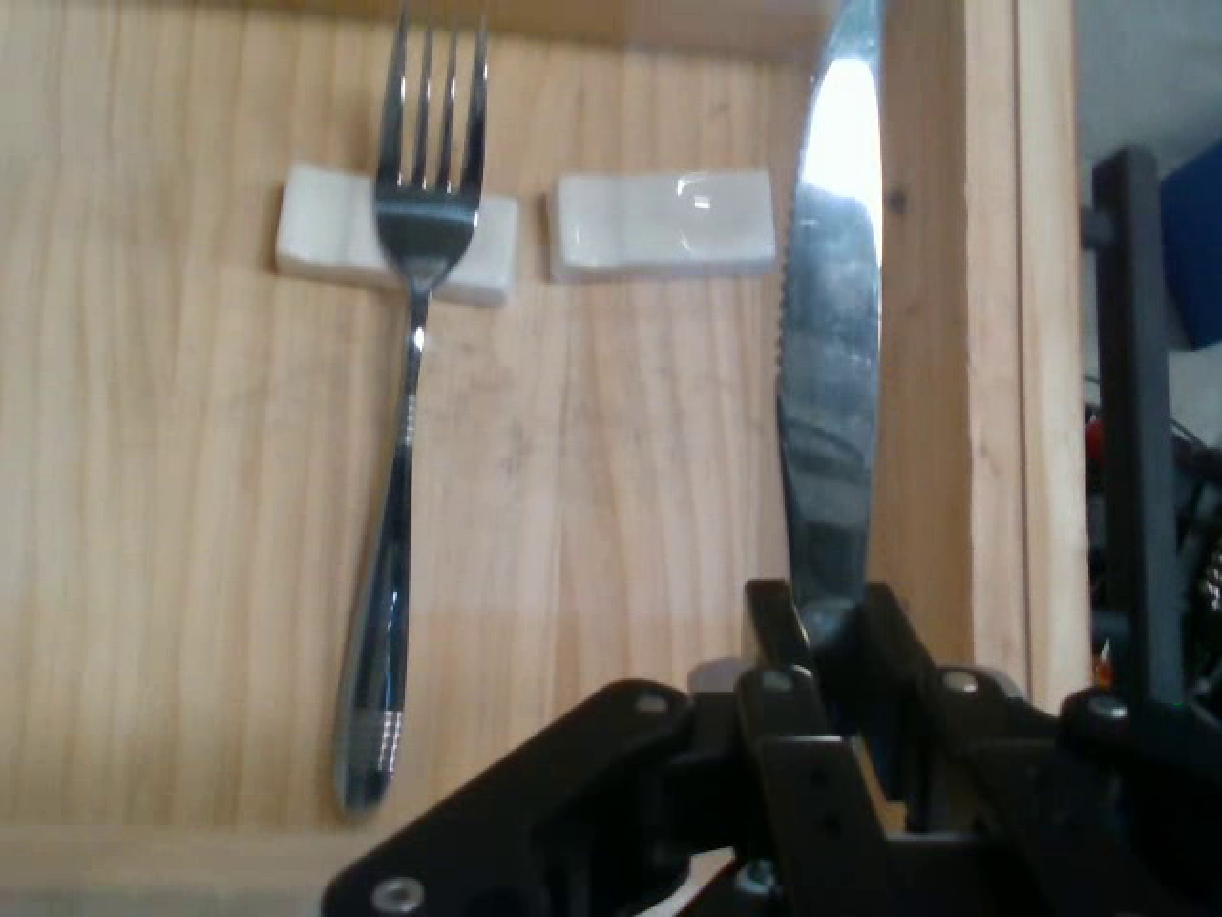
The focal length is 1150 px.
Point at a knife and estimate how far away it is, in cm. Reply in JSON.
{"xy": [833, 266], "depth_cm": 16.3}
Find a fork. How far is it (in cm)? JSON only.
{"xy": [426, 214], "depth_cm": 36.7}
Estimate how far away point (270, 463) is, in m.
0.368
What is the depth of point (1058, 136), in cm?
32.4
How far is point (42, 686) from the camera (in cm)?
35.2
